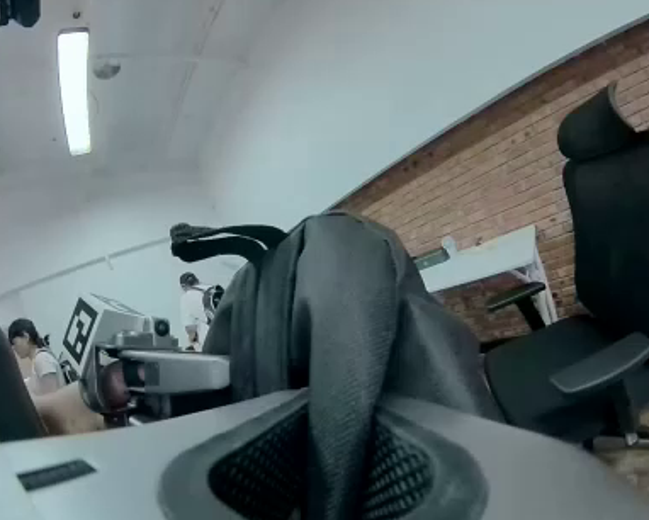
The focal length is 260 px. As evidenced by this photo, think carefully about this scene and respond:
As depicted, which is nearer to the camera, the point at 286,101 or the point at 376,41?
the point at 376,41

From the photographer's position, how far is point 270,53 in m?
1.83

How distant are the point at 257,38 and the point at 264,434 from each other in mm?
2837

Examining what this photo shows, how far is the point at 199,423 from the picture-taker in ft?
0.23

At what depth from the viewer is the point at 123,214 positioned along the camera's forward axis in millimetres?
2719

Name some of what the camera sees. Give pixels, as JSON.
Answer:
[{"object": "chair", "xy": [609, 323]}]

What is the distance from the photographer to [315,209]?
6.871 ft

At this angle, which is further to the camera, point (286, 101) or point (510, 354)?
point (286, 101)

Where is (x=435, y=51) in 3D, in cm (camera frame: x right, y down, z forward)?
(58.0, -110.5, 106.3)

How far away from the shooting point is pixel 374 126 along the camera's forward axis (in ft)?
4.85

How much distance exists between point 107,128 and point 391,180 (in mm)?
2953

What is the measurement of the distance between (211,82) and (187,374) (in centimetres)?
301.0

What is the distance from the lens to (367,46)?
129.1 cm

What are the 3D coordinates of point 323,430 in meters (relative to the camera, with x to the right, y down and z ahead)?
(-0.001, 0.067, 0.090)

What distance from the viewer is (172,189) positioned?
3140mm

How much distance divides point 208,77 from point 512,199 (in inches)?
112.65

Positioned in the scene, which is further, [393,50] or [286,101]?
[286,101]

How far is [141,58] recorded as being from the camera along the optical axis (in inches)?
64.96
